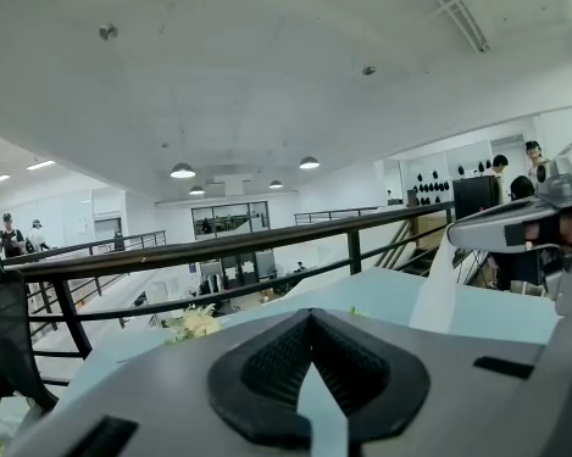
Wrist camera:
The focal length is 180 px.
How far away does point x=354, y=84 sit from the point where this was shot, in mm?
2771 mm or so.

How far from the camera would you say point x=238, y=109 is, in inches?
Somewhere near 129.9 in.

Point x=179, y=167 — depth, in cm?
That's 332.8 cm.

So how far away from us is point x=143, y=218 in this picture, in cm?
Maybe 487.5 cm.

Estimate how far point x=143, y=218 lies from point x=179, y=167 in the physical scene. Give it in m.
That's roughly 2.814 m.

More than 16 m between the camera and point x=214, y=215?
No.

